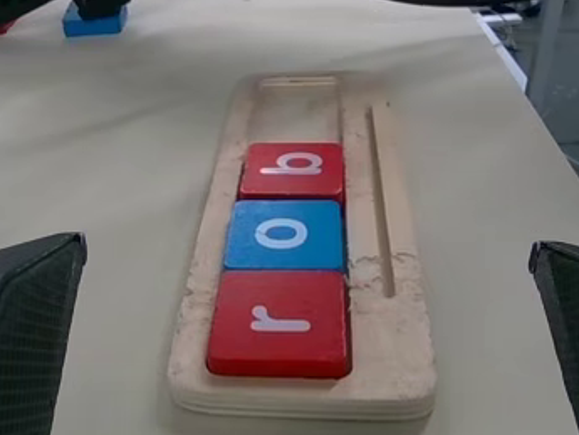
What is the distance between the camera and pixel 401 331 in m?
0.145

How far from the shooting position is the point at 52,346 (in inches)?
3.25

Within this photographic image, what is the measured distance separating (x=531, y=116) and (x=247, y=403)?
16.4cm

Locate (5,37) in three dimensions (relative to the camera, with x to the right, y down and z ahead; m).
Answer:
(-0.140, -0.089, 0.320)

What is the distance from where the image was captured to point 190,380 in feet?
0.429

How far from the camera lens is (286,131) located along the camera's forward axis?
0.230 metres

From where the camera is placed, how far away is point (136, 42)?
0.303m

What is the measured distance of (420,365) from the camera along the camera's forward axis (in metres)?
0.136

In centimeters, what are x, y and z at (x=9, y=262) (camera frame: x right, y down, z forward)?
(-3.3, 0.5, 7.7)

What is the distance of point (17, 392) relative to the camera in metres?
0.070

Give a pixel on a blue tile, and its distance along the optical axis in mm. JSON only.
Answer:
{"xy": [101, 26], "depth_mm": 311}

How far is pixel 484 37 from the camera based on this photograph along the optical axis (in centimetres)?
29.5
